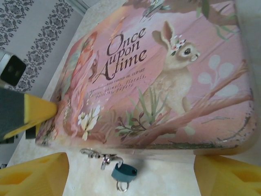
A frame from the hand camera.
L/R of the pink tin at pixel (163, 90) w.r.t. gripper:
right
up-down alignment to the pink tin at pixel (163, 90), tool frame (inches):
up by 1.4
